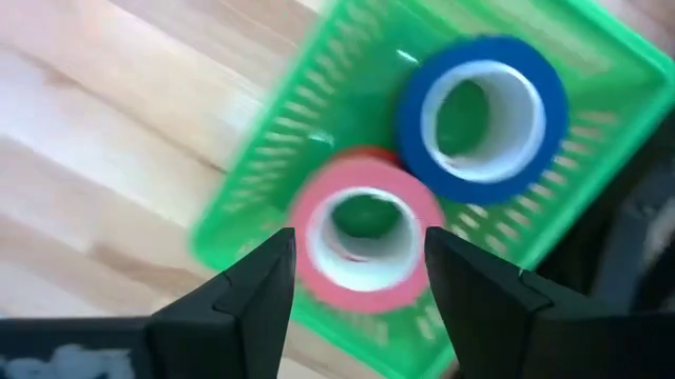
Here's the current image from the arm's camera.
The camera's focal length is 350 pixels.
Question: Do we move right or left to line up with the blue tape roll near (480, 105)? Tell me briefly.
Answer: Right!

Question: Do we move right or left to line up with the green basket near (264, 158)? Tell me briefly.
Answer: Left!

Question: from the fingertips, is the pinkish-red roll near (363, 227) under 20 centimetres away
Answer: Yes.

Question: Ignoring left-right and up-down, how far ahead of the fingers along the gripper's pointing direction is the blue tape roll near (480, 105)? Tell me briefly.
Answer: 8 centimetres along the approach axis.

Question: How far forward is the green basket near (264, 158), measured from the fingertips along where the gripper points? Tell me briefly.
Answer: 8 centimetres.

